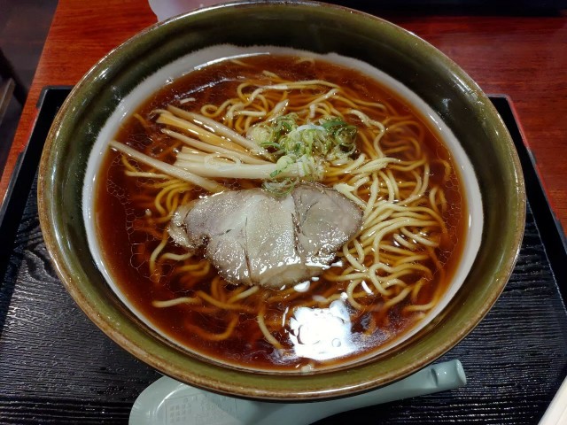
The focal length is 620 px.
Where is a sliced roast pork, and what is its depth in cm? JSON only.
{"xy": [268, 232], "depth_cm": 26.1}
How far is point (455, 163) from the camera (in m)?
0.284
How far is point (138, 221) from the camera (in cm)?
26.6
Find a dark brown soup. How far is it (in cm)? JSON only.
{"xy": [359, 269], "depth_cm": 26.1}
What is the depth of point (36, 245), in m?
0.298
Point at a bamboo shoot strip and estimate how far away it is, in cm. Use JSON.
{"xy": [238, 170], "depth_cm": 27.8}
